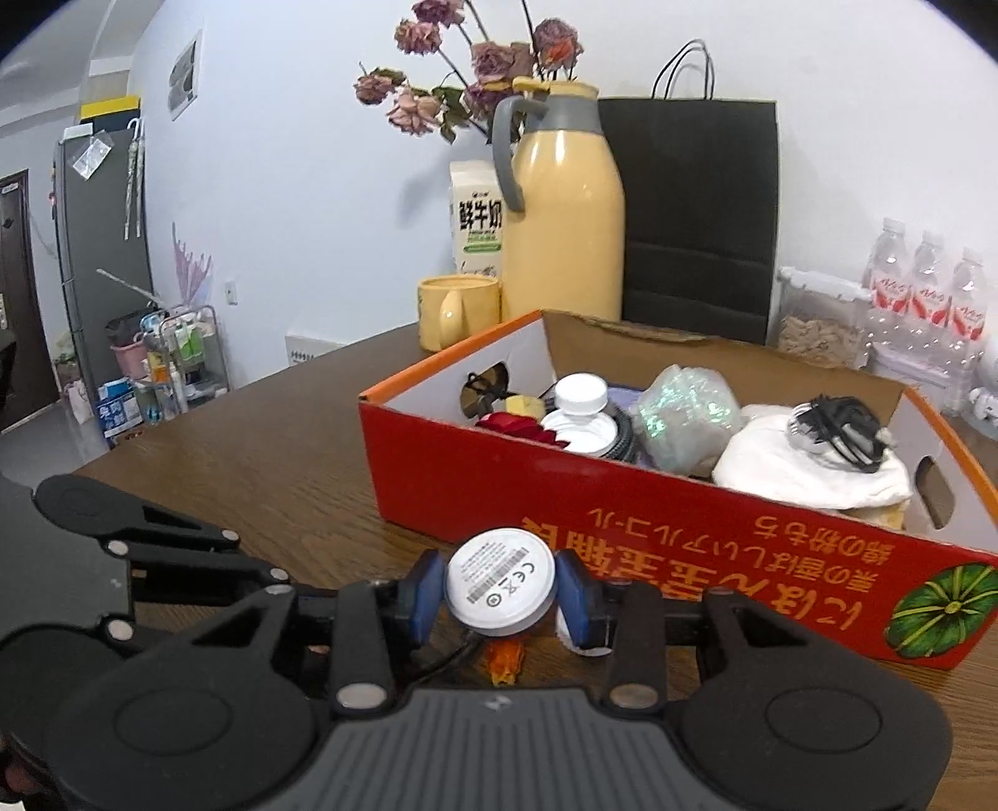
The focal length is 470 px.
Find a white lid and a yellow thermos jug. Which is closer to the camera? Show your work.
White lid: pixel (580, 392), depth ≈ 25.2 cm
Yellow thermos jug: pixel (562, 193), depth ≈ 41.2 cm
Depths: 25.2 < 41.2
Answer: white lid
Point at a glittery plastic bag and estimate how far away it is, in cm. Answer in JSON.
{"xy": [687, 418], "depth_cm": 22.4}
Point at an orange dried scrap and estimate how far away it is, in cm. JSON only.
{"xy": [504, 654], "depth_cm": 15.7}
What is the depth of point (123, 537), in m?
0.12
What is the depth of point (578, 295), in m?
0.46
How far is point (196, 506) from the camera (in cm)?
25.7
